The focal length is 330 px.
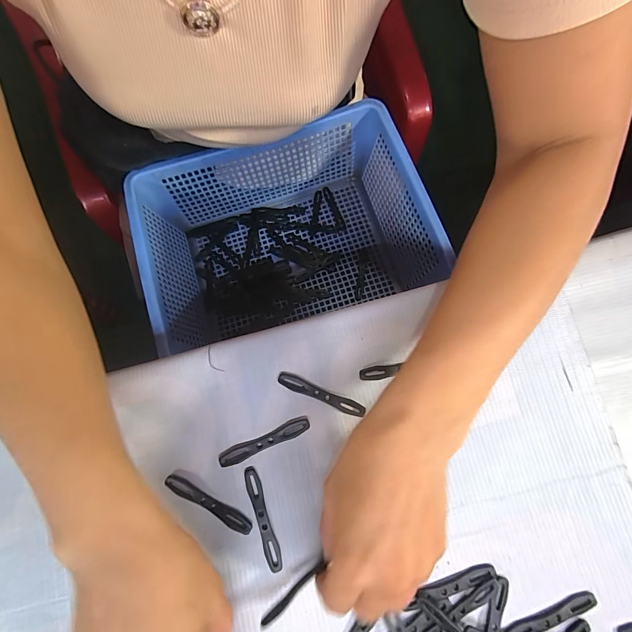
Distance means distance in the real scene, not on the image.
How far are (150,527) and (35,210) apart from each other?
231 mm

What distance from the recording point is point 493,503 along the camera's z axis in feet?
0.799

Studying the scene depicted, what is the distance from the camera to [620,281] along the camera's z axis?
0.274m

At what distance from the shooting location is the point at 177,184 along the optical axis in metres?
0.395

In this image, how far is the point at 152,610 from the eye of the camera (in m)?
0.156

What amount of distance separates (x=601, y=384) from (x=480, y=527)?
0.473 feet

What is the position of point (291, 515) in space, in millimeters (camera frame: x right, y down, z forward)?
(-18, 142, 236)

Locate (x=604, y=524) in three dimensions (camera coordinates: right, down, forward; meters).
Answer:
(0.207, 0.150, 0.239)

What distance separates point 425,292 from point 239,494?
8.16 inches

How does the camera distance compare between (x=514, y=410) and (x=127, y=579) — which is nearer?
(x=127, y=579)

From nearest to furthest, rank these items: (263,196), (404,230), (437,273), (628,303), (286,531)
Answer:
1. (286,531)
2. (628,303)
3. (437,273)
4. (404,230)
5. (263,196)

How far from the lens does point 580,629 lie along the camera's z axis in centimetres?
22.4

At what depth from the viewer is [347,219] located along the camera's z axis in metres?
0.457

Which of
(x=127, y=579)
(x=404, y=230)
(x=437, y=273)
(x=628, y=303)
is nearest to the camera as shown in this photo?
(x=127, y=579)

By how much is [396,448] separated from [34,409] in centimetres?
19.4

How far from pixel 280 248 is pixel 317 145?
5.15 inches

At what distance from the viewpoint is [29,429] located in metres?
0.177

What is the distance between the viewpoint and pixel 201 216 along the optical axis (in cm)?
44.8

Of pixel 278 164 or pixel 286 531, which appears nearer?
pixel 286 531

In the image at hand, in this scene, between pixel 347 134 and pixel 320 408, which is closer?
pixel 320 408

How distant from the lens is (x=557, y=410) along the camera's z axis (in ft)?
0.834

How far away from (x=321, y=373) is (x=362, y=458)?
3.37 inches

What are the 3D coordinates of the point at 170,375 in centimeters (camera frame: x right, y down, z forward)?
(-11.1, 4.5, 25.3)
